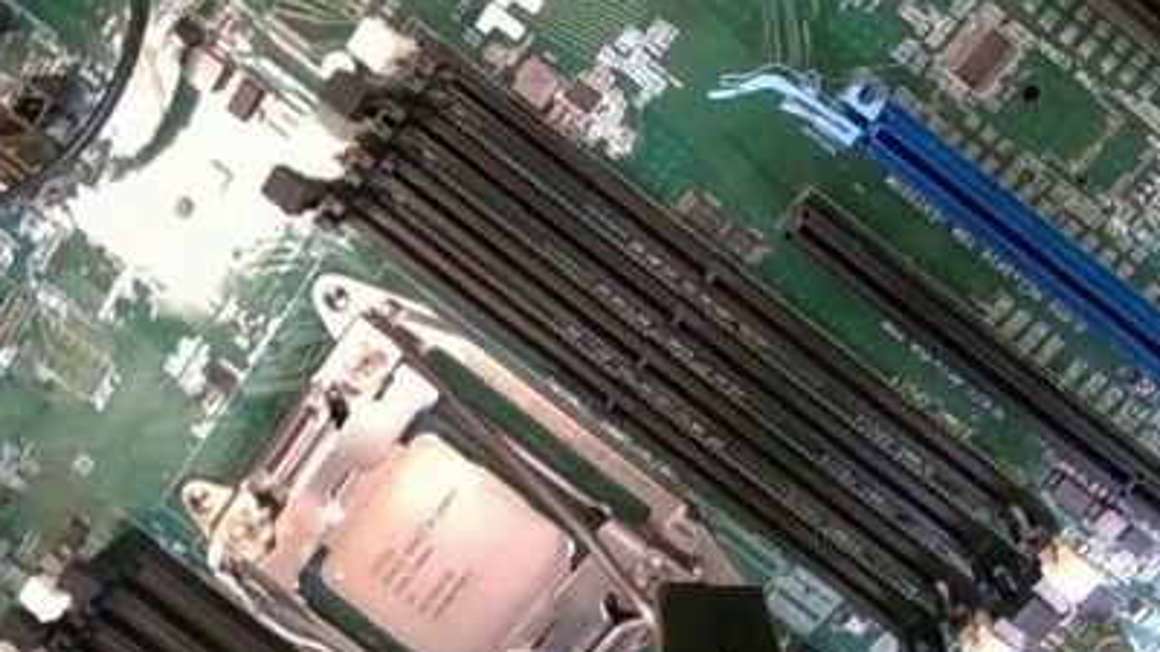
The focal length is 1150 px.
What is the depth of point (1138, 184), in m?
0.194
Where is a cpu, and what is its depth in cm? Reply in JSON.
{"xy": [436, 537], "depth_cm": 22.4}
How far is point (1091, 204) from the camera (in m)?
0.196
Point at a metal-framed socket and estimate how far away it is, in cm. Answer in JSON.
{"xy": [291, 473], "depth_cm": 23.0}
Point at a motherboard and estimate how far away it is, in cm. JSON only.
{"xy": [856, 181], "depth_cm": 20.1}
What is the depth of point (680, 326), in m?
0.208
